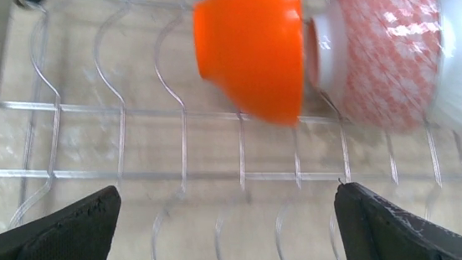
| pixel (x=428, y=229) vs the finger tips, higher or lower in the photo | lower |
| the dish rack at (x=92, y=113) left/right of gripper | left |
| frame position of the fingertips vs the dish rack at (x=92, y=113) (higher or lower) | lower |
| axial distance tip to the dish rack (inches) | 4.3 |
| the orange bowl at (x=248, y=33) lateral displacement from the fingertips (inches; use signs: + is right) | +0.2 |
